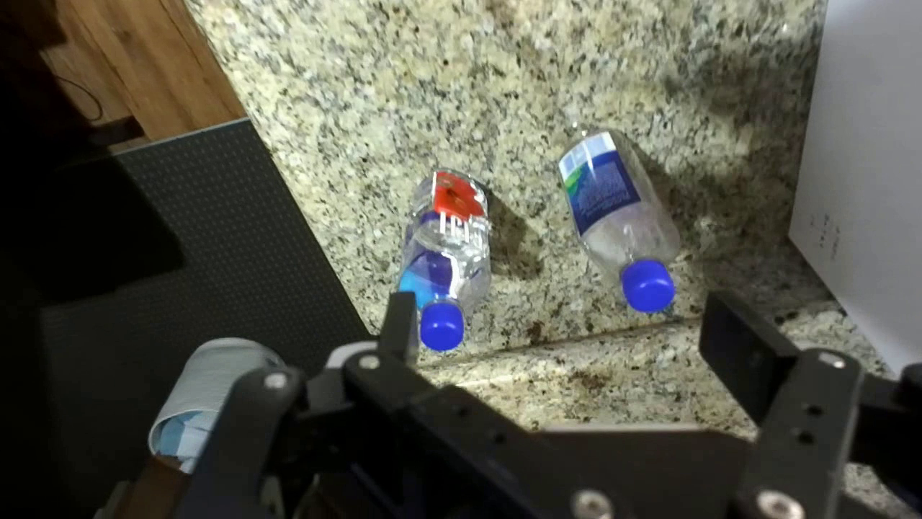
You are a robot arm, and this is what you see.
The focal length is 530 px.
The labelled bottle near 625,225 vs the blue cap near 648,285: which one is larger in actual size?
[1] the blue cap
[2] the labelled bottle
[2]

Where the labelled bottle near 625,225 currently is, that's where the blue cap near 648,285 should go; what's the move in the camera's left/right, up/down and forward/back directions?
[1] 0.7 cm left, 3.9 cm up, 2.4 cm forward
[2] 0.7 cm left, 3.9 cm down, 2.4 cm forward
[1]

